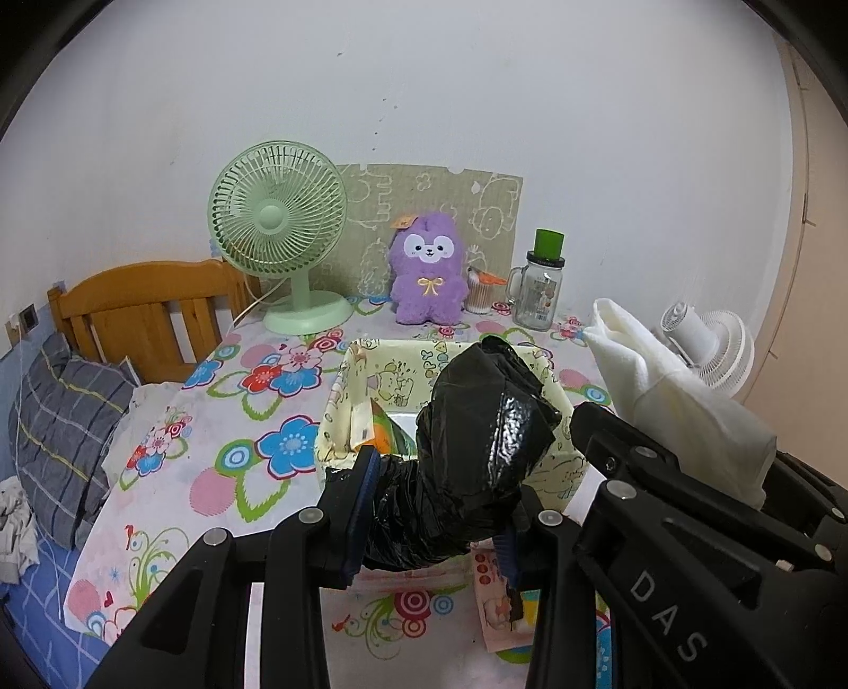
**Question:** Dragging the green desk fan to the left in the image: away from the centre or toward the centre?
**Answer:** away from the centre

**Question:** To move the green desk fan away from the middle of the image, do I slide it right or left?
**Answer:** left

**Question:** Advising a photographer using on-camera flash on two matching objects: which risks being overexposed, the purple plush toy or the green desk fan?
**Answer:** the green desk fan

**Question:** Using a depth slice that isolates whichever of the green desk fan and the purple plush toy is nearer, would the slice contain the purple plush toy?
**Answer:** no

